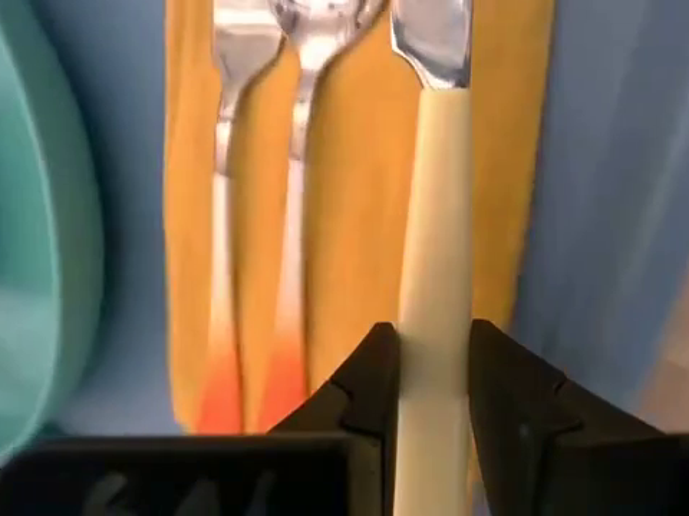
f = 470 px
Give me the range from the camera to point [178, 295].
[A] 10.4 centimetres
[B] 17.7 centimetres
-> B
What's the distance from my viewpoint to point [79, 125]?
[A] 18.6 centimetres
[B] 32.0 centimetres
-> A
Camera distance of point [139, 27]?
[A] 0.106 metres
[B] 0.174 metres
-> B
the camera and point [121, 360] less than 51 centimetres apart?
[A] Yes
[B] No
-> A
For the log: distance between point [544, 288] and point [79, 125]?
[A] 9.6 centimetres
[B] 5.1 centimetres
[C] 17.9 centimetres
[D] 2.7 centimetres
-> C
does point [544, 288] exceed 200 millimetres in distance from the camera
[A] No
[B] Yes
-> A
